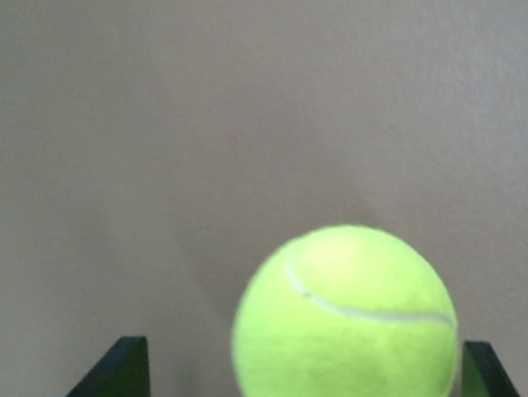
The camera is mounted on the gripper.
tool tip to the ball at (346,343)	0.022 meters
